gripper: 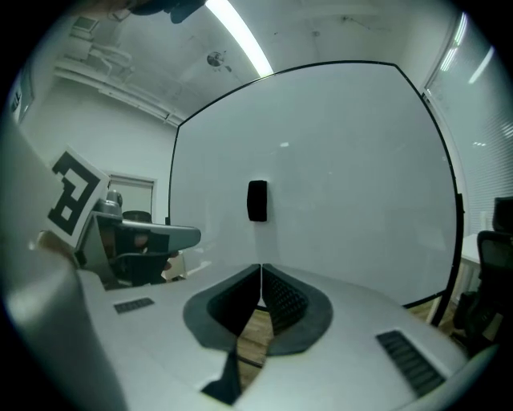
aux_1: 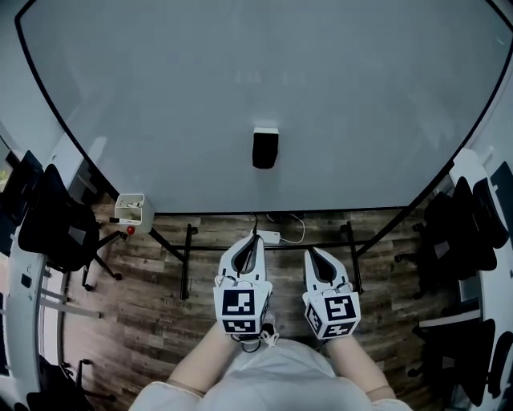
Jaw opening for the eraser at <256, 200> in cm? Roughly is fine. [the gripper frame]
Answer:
5 centimeters.
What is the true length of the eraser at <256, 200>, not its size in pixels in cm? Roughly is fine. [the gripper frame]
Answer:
11 centimeters.
